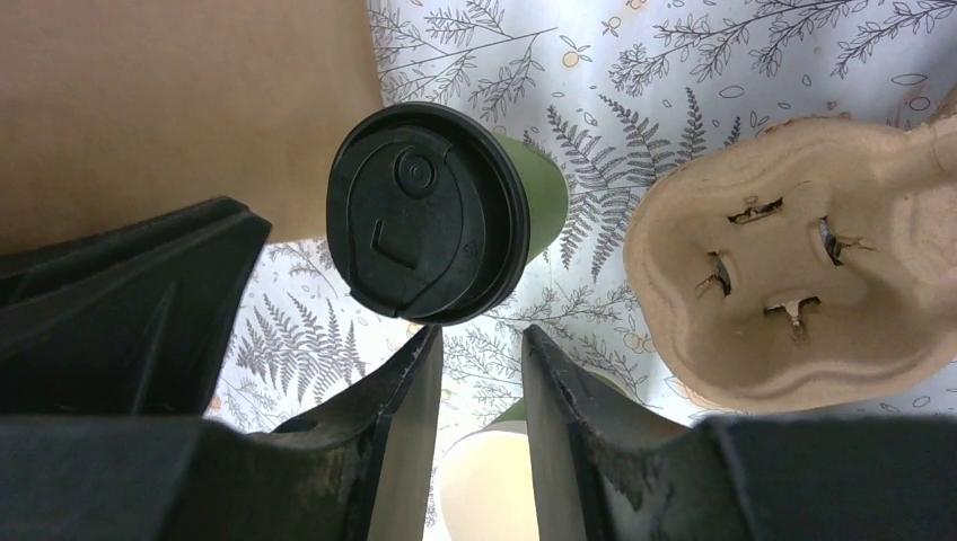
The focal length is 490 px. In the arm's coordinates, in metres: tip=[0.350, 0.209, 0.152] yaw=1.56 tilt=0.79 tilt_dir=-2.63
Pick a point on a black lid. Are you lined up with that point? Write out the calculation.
Black lid: at (427, 207)
Where the gripper would land if lowered vertically: (601, 258)
Gap right in the picture ≈ -0.034 m
Gap up in the picture ≈ 0.037 m
Picture right, in the arm's axes = (cos(yaw), sin(yaw)) = (cos(1.56), sin(1.56)) = (0.011, 1.000)
Picture up, in the arm's axes = (-sin(yaw), cos(yaw)) = (-1.000, 0.011)
Move = gap right × picture right + gap up × picture up = -0.034 × (0.011, 1.000) + 0.037 × (-1.000, 0.011) = (-0.037, -0.034) m
Goal = tip + move = (0.350, 0.209) + (-0.037, -0.034) = (0.313, 0.175) m
Distance to move = √((-0.037)² + (-0.034)²) = 0.050 m
Lined up (within 0.02 m)? 0.050 ≥ 0.02, so no
